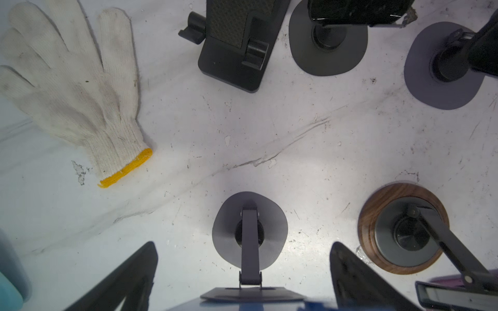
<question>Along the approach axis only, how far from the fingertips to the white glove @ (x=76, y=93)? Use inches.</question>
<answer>5.4</answer>
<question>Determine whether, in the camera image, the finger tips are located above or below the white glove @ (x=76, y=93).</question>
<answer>below</answer>
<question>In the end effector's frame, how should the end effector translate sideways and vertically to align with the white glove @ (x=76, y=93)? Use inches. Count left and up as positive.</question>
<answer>(7.3, 2.2)</answer>
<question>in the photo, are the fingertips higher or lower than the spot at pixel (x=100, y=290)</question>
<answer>higher</answer>
